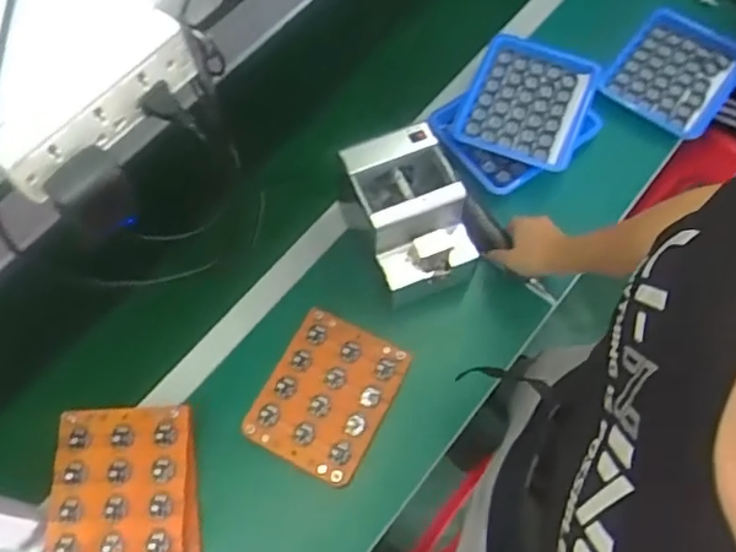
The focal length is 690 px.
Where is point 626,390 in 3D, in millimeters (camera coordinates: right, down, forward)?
(132, 59, 352)

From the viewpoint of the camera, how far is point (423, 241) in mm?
888

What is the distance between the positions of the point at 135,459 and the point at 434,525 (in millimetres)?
758

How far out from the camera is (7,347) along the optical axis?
98.0 centimetres

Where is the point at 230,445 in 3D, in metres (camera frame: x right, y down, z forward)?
(-0.193, 0.238, 0.961)

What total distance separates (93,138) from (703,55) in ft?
3.347

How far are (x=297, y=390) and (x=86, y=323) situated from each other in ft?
1.195

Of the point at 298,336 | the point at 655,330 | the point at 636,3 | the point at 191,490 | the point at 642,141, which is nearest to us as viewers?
the point at 655,330

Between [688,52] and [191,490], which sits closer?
[191,490]

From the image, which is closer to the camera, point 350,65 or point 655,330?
point 655,330

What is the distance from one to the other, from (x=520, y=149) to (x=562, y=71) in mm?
151

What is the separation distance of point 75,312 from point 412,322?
491 mm

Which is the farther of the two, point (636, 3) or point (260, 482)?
point (636, 3)

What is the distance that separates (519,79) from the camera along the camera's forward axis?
1063 millimetres

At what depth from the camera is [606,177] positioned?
1020 mm

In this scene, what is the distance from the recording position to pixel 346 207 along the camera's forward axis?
0.999m

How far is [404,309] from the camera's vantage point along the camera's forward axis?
3.142 ft

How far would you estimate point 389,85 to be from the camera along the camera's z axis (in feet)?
4.313

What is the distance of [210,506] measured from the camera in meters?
0.949

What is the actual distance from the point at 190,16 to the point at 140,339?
0.632 meters

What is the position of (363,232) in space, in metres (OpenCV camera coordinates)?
(-0.006, -0.064, 1.002)

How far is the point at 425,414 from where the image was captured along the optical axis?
1014 mm

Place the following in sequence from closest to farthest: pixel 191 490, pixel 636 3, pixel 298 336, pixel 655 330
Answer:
pixel 655 330 → pixel 191 490 → pixel 298 336 → pixel 636 3
